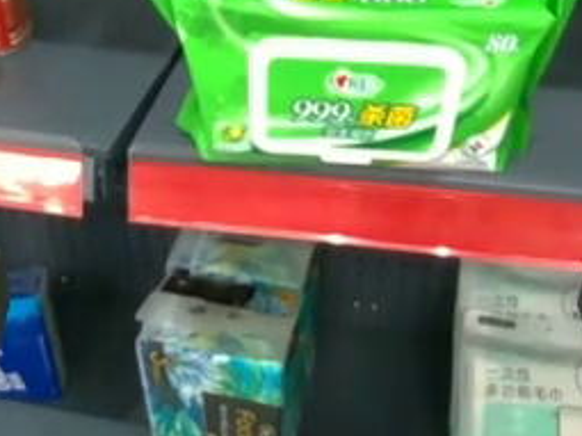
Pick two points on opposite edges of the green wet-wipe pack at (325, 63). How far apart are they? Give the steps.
Actual span ≈ 19.5 cm
Edge pixels: (188, 60), (544, 70)
Span in the image = √((544 − 188)² + (70 − 60)²) = 356 px
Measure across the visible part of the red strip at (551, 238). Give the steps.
Actual span ≈ 4.0 cm
Edge pixels: (549, 267), (556, 198)
Span in the image = √((556 − 549)² + (267 − 198)²) = 69 px
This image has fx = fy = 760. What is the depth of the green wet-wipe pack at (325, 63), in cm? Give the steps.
Depth = focal length × actual span ÷ span in the image = 760 × 19.5 ÷ 356 = 41.6 cm
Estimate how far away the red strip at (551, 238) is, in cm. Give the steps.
Depth = focal length × actual span ÷ span in the image = 760 × 4.0 ÷ 69 = 44.1 cm
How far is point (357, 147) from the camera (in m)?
0.437
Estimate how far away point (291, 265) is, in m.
0.708
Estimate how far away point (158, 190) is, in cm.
47.2
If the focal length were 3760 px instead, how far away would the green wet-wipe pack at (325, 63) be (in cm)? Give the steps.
Depth = focal length × actual span ÷ span in the image = 3760 × 19.5 ÷ 356 = 206.0 cm
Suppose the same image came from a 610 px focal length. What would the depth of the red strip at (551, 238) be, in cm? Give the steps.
Depth = focal length × actual span ÷ span in the image = 610 × 4.0 ÷ 69 = 35.4 cm
